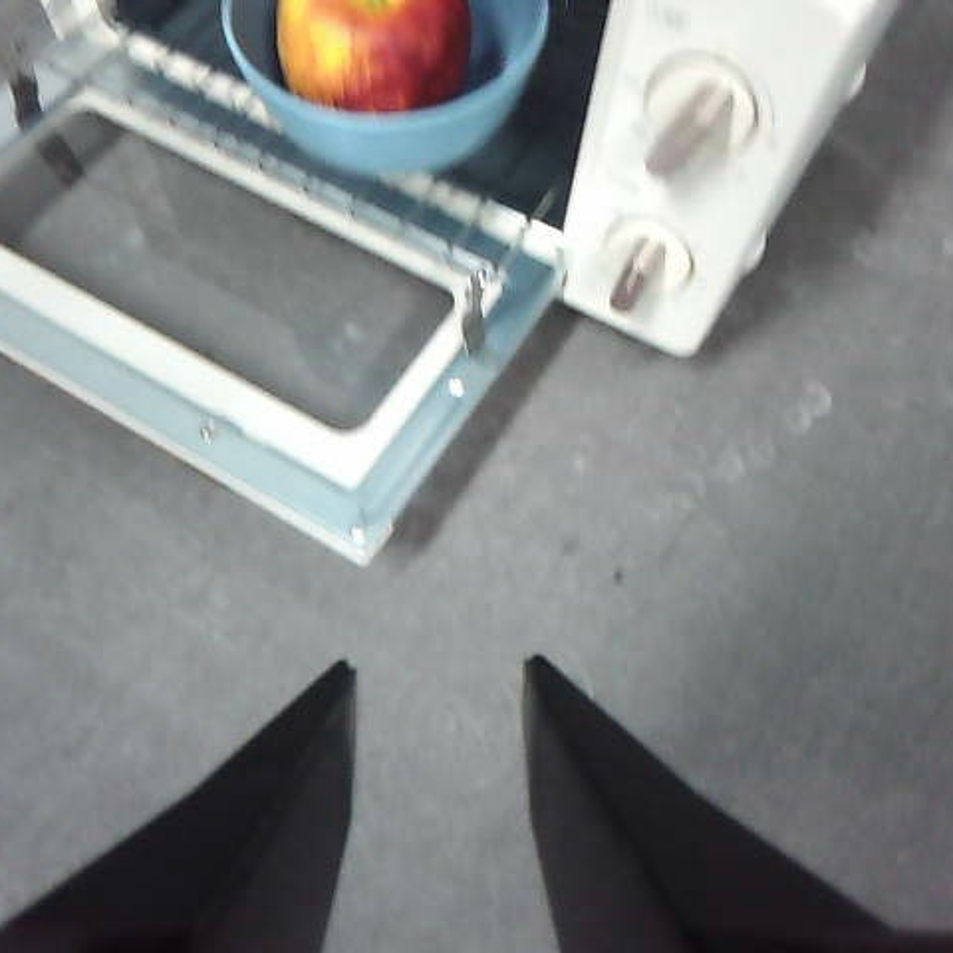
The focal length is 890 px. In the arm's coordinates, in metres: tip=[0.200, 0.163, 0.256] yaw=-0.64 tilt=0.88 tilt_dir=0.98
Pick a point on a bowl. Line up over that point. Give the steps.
Bowl: pixel (382, 126)
Going straight down, the gripper lands at: (465, 868)
Error right in the picture ≈ -0.026 m
Error up in the picture ≈ 0.225 m
Picture right, in the arm's axes = (cos(yaw), sin(yaw)) = (cos(-0.64), sin(-0.64)) = (0.802, -0.597)
Picture up, in the arm's axes = (-sin(yaw), cos(yaw)) = (0.597, 0.802)
Move = error right · picture right + error up · picture up = -0.026 · (0.802, -0.597) + 0.225 · (0.597, 0.802) = (0.113, 0.196) m
New position = tip + move = (0.200, 0.163) + (0.113, 0.196) = (0.313, 0.359) m
Length of the move = √(0.113² + 0.196²) = 0.226 m
Lined up already (within 0.02 m)? 0.226 ≥ 0.02, so no
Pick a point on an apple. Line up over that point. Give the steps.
Apple: pixel (374, 44)
Going straight down, the gripper lands at: (465, 868)
Error right in the picture ≈ -0.029 m
Error up in the picture ≈ 0.255 m
Picture right, in the arm's axes = (cos(yaw), sin(yaw)) = (cos(-0.64), sin(-0.64)) = (0.802, -0.597)
Picture up, in the arm's axes = (-sin(yaw), cos(yaw)) = (0.597, 0.802)
Move = error right · picture right + error up · picture up = -0.029 · (0.802, -0.597) + 0.255 · (0.597, 0.802) = (0.129, 0.222) m
New position = tip + move = (0.200, 0.163) + (0.129, 0.222) = (0.329, 0.385) m
Length of the move = √(0.129² + 0.222²) = 0.257 m
Lined up already (within 0.02 m)? 0.257 ≥ 0.02, so no
